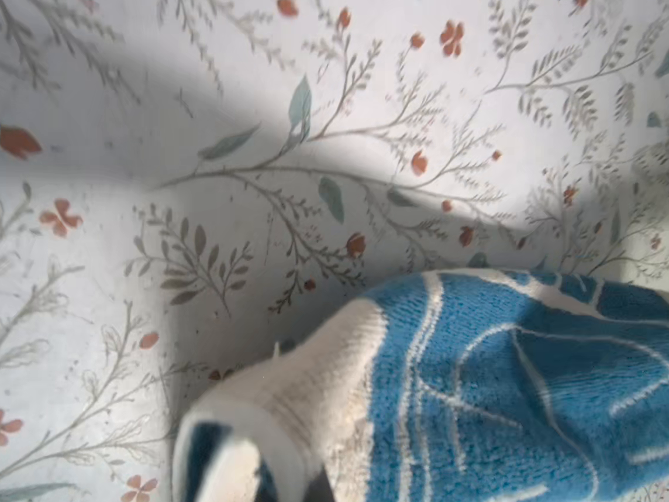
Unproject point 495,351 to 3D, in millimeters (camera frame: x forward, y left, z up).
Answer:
(194, -73, -43)

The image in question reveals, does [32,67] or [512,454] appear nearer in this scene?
[32,67]

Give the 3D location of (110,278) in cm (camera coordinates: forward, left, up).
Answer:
(14.2, 8.6, -1.0)

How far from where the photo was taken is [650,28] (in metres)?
0.294

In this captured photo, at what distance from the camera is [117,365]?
15.1 centimetres

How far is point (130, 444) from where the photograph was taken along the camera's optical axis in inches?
6.30

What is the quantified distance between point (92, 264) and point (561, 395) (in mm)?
209

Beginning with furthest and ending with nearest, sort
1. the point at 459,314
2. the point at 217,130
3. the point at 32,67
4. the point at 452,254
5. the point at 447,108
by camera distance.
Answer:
the point at 452,254
the point at 447,108
the point at 459,314
the point at 217,130
the point at 32,67

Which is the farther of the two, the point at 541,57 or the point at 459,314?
the point at 541,57

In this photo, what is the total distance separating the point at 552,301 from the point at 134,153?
0.221m

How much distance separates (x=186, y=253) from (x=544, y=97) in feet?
0.748

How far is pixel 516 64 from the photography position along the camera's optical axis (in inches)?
9.17

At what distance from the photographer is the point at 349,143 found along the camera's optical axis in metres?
0.186

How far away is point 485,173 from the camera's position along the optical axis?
23.8 centimetres

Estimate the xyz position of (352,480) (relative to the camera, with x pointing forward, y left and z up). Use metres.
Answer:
(0.132, -0.005, -0.069)

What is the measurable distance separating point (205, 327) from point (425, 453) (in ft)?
0.319

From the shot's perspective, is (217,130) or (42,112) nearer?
(42,112)

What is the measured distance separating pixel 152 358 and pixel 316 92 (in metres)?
0.127

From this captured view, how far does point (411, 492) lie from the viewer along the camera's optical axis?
0.142m

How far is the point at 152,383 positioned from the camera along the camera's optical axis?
0.160 meters

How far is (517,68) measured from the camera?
0.234m

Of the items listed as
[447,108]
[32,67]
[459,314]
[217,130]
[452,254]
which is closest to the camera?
[32,67]

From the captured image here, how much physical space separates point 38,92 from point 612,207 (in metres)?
0.362
